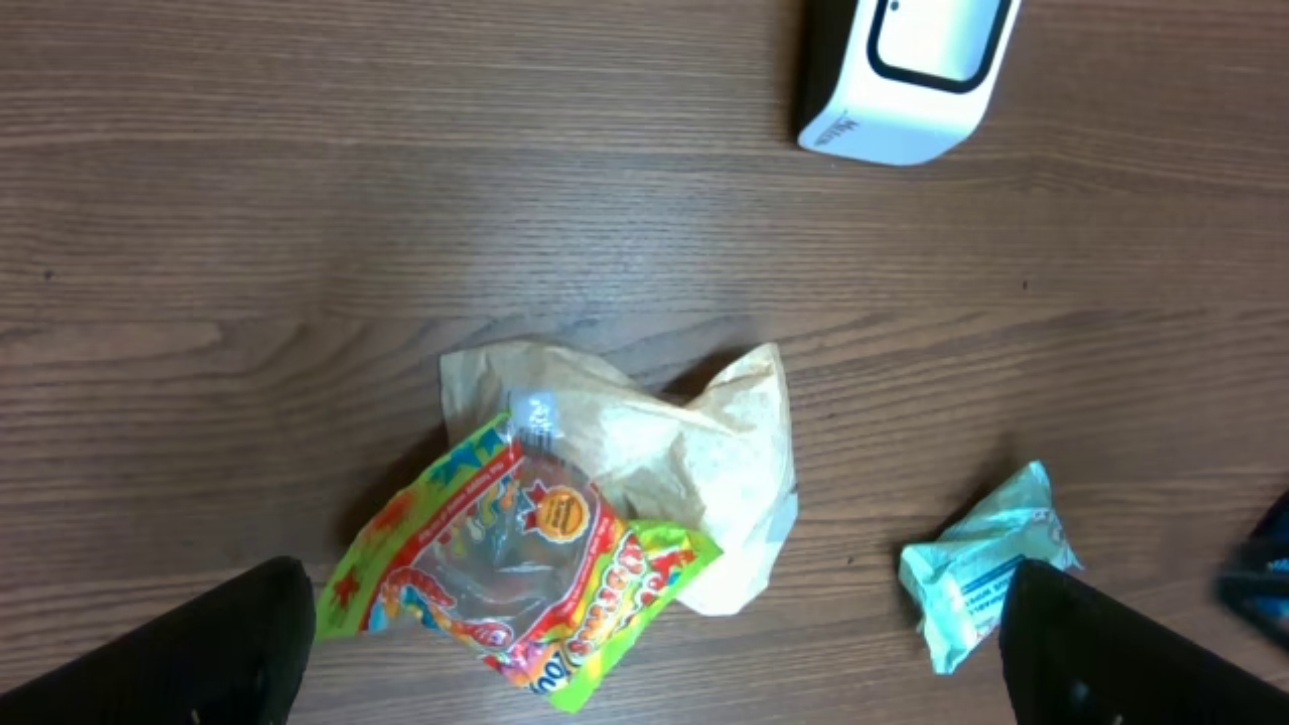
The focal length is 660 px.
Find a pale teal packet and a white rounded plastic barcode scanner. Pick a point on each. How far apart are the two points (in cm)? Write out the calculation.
Pale teal packet: pixel (959, 566), depth ≈ 39.1 cm
White rounded plastic barcode scanner: pixel (897, 103), depth ≈ 33.5 cm
Offset across the image ≈ 26.3 cm
Depth offset = 39.1 - 33.5 = 5.6 cm
Distance = sqrt(offset across the image^2 + depth offset^2) = sqrt(26.3^2 + 5.6^2) = 26.9 cm
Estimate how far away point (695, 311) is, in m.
0.379
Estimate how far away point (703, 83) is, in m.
0.374
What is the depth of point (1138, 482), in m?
0.467
